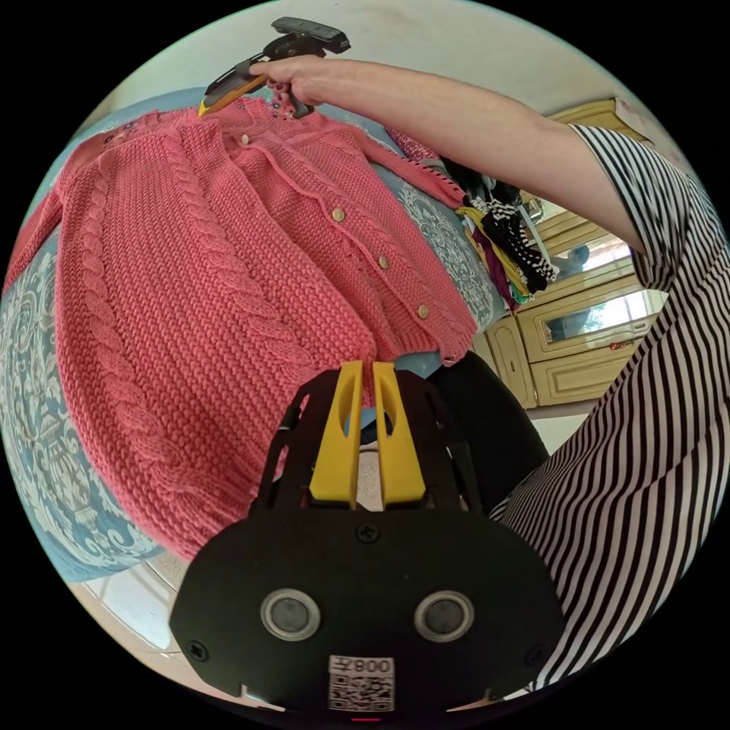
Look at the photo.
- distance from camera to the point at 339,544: 44 mm
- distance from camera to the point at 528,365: 1199 mm
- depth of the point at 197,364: 120 mm
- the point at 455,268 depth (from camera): 413 mm
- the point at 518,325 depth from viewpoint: 1169 mm
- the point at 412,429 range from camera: 84 mm
